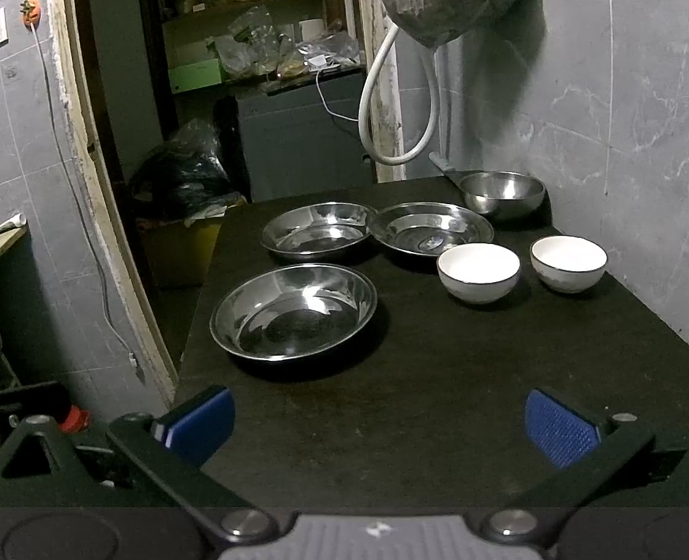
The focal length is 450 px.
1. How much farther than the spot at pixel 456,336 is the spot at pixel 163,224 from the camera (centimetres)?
145.4 centimetres
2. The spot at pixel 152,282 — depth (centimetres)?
128.4 centimetres
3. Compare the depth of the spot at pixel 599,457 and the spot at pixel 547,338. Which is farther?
the spot at pixel 547,338
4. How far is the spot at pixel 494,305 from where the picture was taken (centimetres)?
45.7 centimetres
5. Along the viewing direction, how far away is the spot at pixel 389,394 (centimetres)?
37.0 centimetres
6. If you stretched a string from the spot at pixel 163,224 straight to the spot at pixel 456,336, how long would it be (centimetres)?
173.3 centimetres
